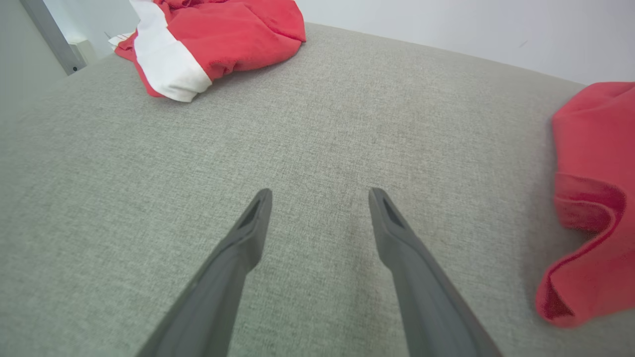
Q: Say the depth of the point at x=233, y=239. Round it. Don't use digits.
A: eight centimetres
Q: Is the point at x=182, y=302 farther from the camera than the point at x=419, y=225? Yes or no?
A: no
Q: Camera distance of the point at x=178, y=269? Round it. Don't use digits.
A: twelve centimetres
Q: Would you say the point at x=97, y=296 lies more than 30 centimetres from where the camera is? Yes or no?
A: no
